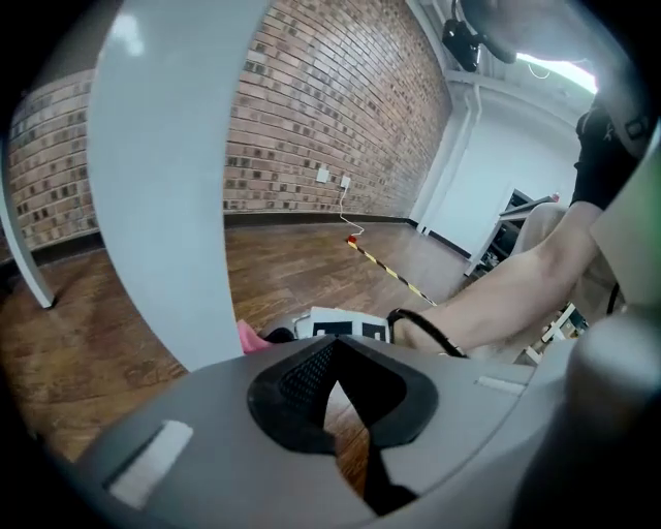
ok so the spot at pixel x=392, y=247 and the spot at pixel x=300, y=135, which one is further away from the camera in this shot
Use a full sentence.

Between the spot at pixel x=392, y=247 and the spot at pixel x=300, y=135, the object deeper in the scene is the spot at pixel x=392, y=247.

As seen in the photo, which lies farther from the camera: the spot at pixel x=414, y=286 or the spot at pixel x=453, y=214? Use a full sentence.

Between the spot at pixel x=414, y=286 and the spot at pixel x=453, y=214, the greater distance from the camera belongs to the spot at pixel x=453, y=214.

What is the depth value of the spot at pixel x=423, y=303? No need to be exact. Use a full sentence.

Relative to the camera, the spot at pixel x=423, y=303 sits at a depth of 0.78 metres.

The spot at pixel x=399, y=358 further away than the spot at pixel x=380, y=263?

No

